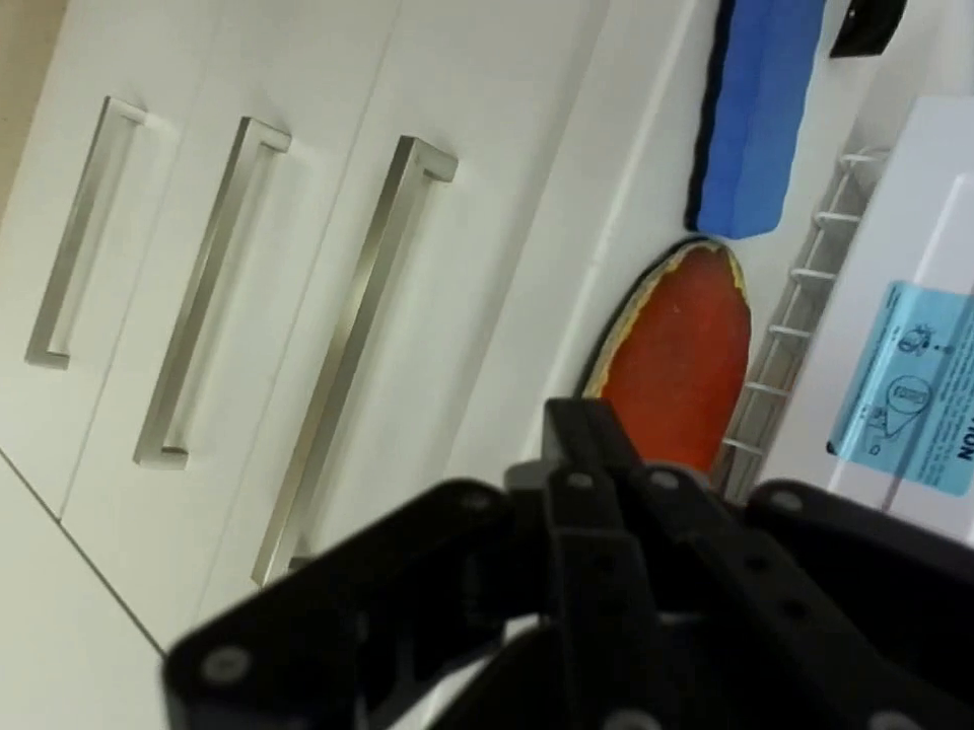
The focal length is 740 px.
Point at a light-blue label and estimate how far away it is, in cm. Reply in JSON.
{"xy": [915, 419], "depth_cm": 36.6}
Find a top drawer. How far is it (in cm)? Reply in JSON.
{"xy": [131, 47], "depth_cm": 74.5}
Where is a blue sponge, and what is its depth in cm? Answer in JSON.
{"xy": [762, 143], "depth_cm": 31.9}
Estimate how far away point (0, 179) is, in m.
0.957
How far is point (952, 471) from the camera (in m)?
0.351
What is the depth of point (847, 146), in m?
0.449
